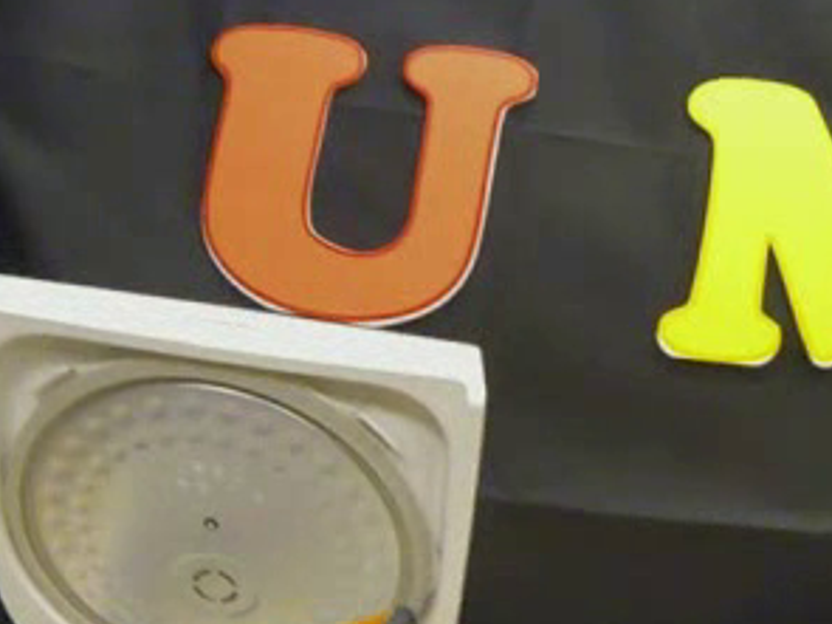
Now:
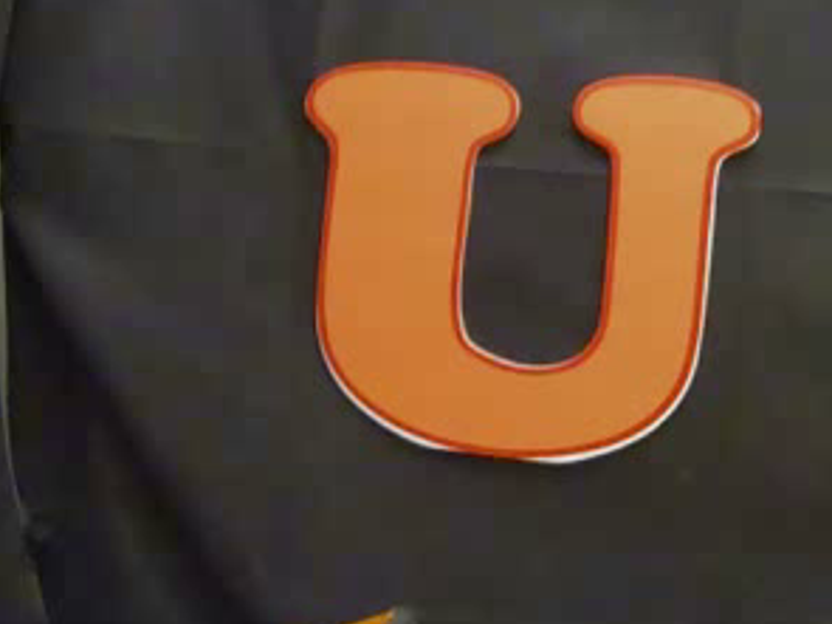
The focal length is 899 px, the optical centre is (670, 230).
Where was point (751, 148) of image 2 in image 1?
[529, 102]
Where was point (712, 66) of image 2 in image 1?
[506, 41]
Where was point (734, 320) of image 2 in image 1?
[507, 229]
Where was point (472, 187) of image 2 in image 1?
[326, 119]
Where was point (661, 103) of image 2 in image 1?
[466, 65]
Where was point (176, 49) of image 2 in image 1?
[120, 5]
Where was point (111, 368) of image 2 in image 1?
[39, 243]
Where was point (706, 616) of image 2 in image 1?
hidden
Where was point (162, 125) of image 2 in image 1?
[103, 61]
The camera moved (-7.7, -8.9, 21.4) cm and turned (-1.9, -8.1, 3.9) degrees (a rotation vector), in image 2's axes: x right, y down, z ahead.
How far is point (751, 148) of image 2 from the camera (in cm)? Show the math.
Same point in image 1: (529, 102)
Lens distortion: too large to triangulate
Depth by eye ≈ 58.7 cm
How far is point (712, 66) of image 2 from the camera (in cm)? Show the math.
Same point in image 1: (506, 41)
Lens distortion: too large to triangulate
Depth by eye ≈ 59.3 cm
